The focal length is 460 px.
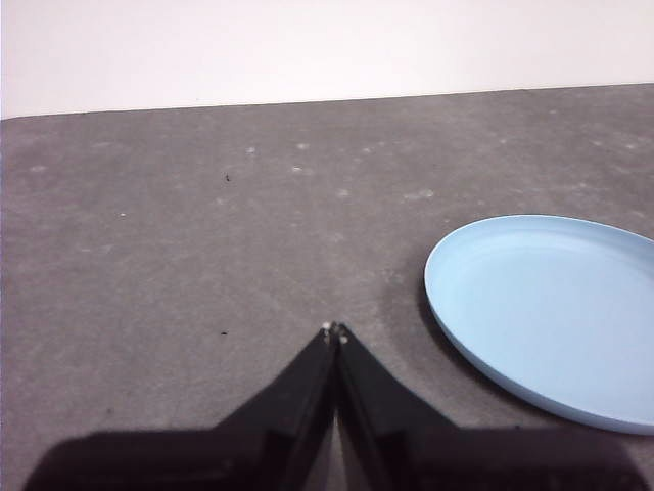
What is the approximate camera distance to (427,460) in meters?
0.052

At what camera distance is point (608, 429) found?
0.228 metres

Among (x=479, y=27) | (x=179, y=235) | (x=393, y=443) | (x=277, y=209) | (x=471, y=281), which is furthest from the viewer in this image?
(x=479, y=27)

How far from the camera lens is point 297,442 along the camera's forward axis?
0.248 ft

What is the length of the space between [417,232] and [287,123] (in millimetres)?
322

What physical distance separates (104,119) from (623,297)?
653 millimetres

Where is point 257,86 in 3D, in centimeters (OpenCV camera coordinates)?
(-11.9, -24.4, 71.1)

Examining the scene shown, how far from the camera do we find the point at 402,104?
28.41 inches

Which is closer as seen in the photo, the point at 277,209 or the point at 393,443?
the point at 393,443

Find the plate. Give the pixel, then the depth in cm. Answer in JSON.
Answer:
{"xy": [552, 312], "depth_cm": 30.9}

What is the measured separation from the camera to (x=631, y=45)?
0.798 metres

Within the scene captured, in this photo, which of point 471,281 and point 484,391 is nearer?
point 484,391

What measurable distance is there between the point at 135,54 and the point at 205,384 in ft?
1.859

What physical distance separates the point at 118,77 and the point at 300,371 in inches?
27.39

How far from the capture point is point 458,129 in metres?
0.628

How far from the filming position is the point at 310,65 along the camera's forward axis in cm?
71.1

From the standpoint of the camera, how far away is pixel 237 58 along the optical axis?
0.686 m

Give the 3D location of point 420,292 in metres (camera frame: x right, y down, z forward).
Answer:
(0.062, 0.033, 0.333)
